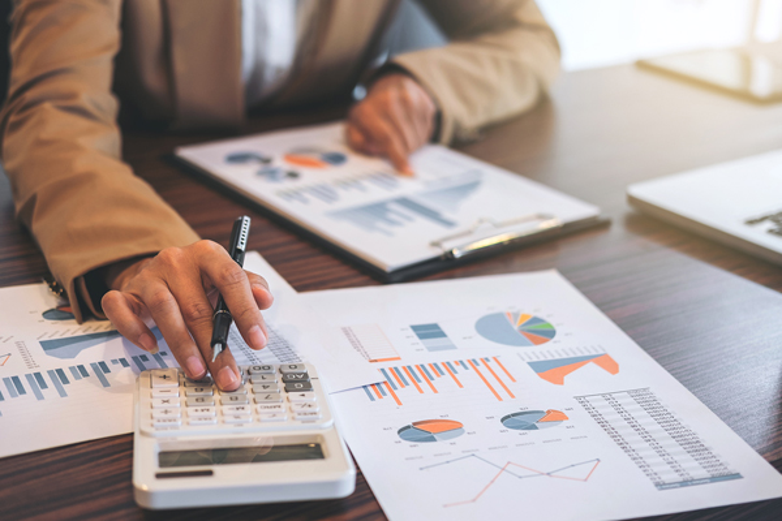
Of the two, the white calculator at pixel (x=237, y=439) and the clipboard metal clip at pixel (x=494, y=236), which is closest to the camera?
white calculator
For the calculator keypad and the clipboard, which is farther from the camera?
clipboard
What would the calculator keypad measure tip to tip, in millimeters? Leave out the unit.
115
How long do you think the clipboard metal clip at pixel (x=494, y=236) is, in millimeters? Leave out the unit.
113
